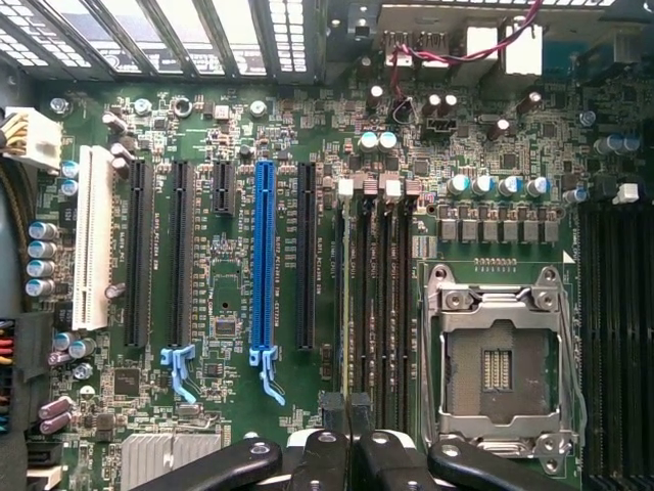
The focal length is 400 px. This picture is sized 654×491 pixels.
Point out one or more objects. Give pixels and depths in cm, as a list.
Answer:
- motherboard (236, 133): 20.5 cm
- processor socket (498, 357): 20.0 cm

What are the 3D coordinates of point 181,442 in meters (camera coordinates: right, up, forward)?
(-0.069, -0.092, 0.191)

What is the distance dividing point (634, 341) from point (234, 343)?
20.2cm

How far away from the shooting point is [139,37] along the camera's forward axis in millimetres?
169

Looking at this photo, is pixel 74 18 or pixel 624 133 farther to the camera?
pixel 624 133

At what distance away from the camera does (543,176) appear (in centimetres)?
20.8

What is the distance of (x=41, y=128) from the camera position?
187mm

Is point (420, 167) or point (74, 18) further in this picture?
point (420, 167)

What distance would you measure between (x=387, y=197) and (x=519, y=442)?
137 mm

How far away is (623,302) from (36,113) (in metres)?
0.301

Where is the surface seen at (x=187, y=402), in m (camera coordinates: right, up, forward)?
(-0.068, -0.075, 0.197)

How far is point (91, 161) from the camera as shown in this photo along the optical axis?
7.44 inches

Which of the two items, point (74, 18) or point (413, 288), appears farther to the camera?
point (413, 288)

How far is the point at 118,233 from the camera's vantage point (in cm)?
20.0

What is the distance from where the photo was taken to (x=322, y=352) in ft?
0.659

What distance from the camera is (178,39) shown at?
170 millimetres

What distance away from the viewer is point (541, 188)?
200 millimetres

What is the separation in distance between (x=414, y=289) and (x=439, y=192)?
51 mm
